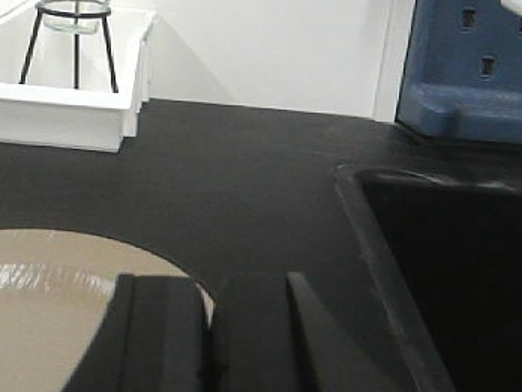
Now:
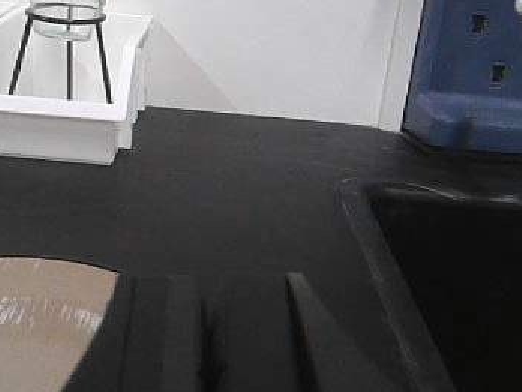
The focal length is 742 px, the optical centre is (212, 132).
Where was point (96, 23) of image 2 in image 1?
[102, 17]
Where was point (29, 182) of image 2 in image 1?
[39, 167]
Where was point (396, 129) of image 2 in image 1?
[390, 120]
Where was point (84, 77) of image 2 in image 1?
[91, 68]
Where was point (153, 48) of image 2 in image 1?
[157, 42]
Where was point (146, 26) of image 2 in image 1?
[149, 20]
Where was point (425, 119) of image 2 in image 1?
[417, 110]
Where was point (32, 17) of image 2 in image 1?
[41, 11]
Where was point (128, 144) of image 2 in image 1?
[133, 133]
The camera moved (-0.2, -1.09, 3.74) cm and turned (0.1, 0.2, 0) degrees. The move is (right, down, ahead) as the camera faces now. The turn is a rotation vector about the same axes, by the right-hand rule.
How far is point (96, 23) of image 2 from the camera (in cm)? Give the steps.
Match in image 1: (102, 17)
Lens distortion: small
With the camera's turn undone = (102, 17) rotated by (-0.1, -0.2, 0) degrees = (99, 18)
Shift in y = 18 - 23 = -5 px, too small to triangulate
Depth: about 74.9 cm
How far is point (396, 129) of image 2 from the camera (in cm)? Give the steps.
Match in image 1: (390, 120)
Lens distortion: small
With the camera's turn undone = (390, 120) rotated by (-0.1, -0.2, 0) degrees = (387, 121)
Shift in x = 387 - 396 = -9 px, too small to triangulate
Depth: about 90.7 cm
